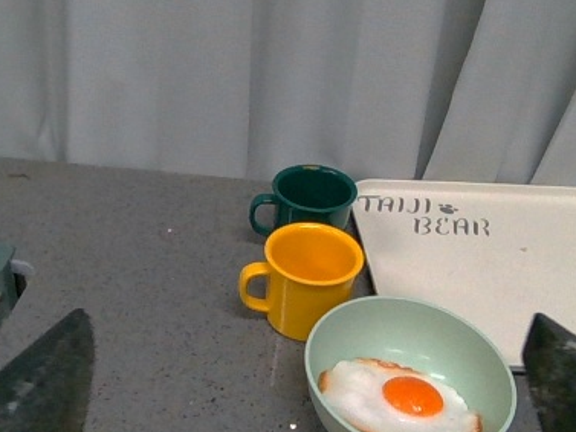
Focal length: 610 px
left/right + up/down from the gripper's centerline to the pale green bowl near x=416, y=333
Right 114 millimetres, down 226 millimetres.
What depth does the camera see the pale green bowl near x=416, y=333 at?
443 millimetres.
